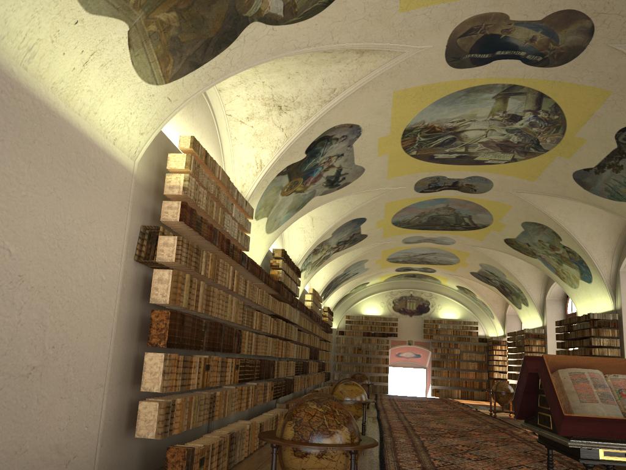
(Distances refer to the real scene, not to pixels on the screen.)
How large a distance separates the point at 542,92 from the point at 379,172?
5.23 m

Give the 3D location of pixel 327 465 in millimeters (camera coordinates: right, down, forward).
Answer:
(141, 2156, 5329)

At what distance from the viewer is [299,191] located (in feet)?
45.6

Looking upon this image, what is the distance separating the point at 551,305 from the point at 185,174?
73.6 ft

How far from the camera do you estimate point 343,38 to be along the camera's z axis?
8739 millimetres

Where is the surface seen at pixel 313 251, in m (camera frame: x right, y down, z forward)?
(0.01, 0.22, 19.86)

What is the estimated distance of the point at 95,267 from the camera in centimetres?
619

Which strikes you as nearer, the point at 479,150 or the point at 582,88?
the point at 582,88

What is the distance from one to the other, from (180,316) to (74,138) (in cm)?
273

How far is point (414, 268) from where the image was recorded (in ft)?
106

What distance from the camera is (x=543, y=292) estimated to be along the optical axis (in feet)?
84.0

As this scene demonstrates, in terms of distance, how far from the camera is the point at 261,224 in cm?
1334

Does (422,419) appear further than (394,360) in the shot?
No

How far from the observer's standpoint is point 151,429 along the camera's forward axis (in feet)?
22.4

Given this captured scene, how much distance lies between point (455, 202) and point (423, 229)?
13.0 feet

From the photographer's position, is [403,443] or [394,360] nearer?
[403,443]

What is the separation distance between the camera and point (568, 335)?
64.8 ft

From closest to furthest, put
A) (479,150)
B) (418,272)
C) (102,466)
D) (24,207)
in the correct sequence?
(24,207), (102,466), (479,150), (418,272)

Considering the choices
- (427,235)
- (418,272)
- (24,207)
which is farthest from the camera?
(418,272)

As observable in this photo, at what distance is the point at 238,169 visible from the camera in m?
11.5

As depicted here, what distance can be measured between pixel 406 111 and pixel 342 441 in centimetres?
841

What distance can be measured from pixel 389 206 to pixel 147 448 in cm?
1297

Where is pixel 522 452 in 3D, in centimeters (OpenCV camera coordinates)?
(472, 464, 1218)
